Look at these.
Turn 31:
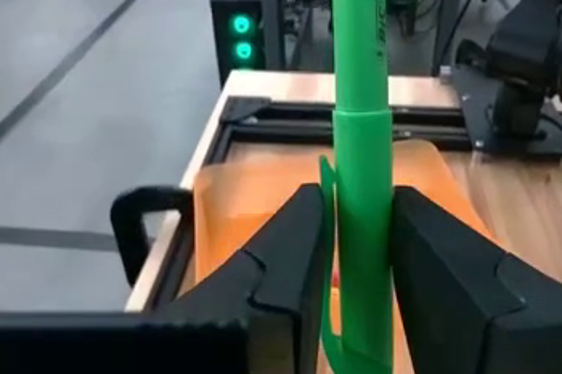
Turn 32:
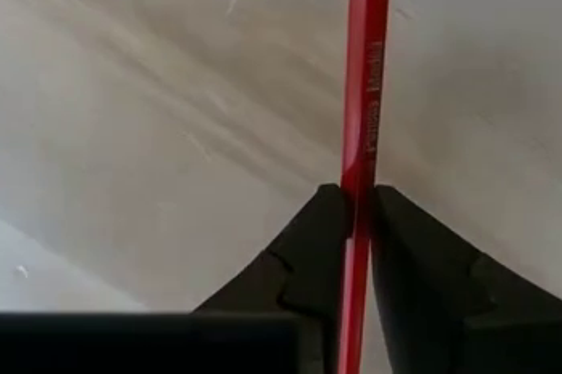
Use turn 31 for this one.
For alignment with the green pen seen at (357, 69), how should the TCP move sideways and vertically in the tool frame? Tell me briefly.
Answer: 0.3 centimeters to the left and 3.1 centimeters up, roughly.
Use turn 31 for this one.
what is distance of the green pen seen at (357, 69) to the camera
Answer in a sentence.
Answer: It's roughly 9.9 centimeters from the lens.
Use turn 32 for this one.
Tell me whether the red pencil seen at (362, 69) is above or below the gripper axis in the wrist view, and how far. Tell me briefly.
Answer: Roughly 3.2 centimeters up.
